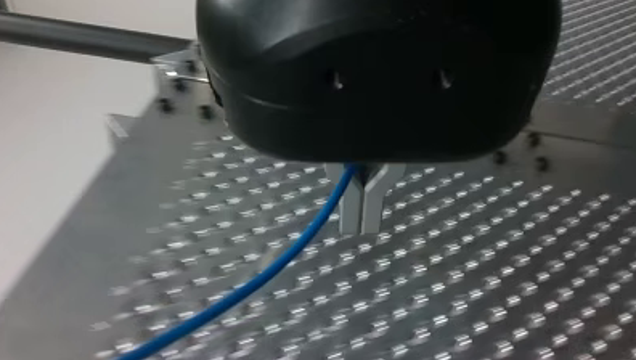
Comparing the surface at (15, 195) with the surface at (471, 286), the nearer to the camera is the surface at (471, 286).
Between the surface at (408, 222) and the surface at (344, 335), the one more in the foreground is the surface at (344, 335).
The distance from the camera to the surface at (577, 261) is 11.0 inches.
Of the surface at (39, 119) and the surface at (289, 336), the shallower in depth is the surface at (289, 336).
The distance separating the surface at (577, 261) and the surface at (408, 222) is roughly 3.9 inches.
